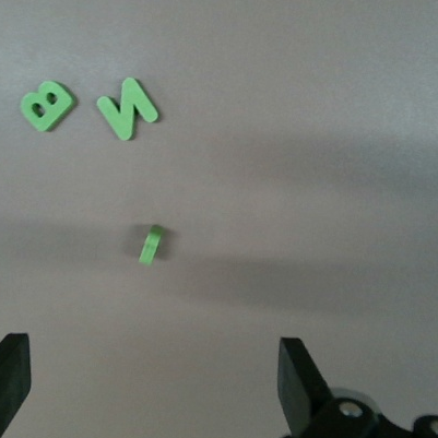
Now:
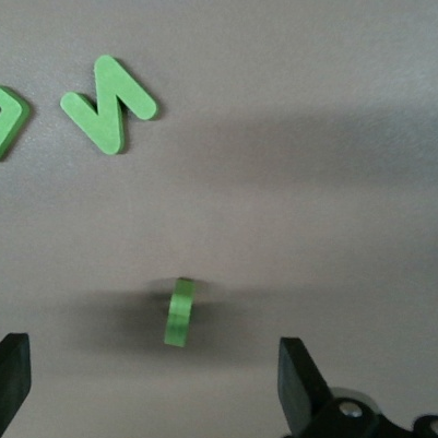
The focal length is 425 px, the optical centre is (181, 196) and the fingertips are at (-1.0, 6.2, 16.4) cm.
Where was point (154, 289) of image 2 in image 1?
[136, 230]
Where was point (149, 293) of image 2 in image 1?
[132, 231]
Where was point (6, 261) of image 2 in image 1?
[41, 196]
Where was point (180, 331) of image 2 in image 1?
[149, 256]
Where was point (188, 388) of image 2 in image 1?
[148, 295]
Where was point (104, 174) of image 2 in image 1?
[116, 151]
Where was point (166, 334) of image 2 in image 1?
[140, 256]
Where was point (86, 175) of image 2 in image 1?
[105, 149]
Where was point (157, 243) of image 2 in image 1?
[143, 200]
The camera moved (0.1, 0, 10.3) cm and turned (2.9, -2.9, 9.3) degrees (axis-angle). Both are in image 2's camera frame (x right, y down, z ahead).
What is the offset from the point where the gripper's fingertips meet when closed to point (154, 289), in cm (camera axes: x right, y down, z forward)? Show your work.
In image 1: (136, 230)
Lens distortion: small
Corrected for the turn = (136, 230) rotated by (-2.9, 2.9, -9.3) degrees = (165, 257)
Disparity in y = 257 - 289 = -32 px
Pixels from centre = 257 - 196 = 61 px
Depth = (focal length * move down - pixels from centre * move ahead) / disparity = (425 * 0 - 61 * 10.3) / (-32) = (0 - 628.3) / (-32) = -628.3 / (-32) = 19.6 cm
Right of the camera = (x - centre x) * depth / focal length = (154 - 181) * 19.6 / 425 = -1.2 cm
Down from the camera = (y - centre y) * depth / focal length = (289 - 196) * 19.6 / 425 = 4.3 cm
From the fingertips = (right, down, depth) - fingertips = (-1.2, 4.3, 19.6) - (-1.0, 6.2, 16.4) = (-0.2, -1.9, 3.2) cm
Between the fingers? no
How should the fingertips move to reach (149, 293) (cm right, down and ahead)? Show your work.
In image 1: (132, 231)
Lens distortion: small
Corrected for the turn = (132, 231) rotated by (-2.9, 2.9, -9.3) degrees = (161, 258)
Disparity in y = 258 - 293 = -35 px
Pixels from centre = 258 - 196 = 62 px
Depth = (focal length * move down - pixels from centre * move ahead) / disparity = (425 * 0 - 62 * 10.3) / (-35) = (0 - 638.6) / (-35) = -638.6 / (-35) = 18.2 cm
Right of the camera = (x - centre x) * depth / focal length = (149 - 181) * 18.2 / 425 = -1.4 cm
Down from the camera = (y - centre y) * depth / focal length = (293 - 196) * 18.2 / 425 = 4.2 cm
From the fingertips = (right, down, depth) - fingertips = (-1.4, 4.2, 18.2) - (-1.0, 6.2, 16.4) = (-0.4, -2.0, 1.8) cm
Between the fingers? no
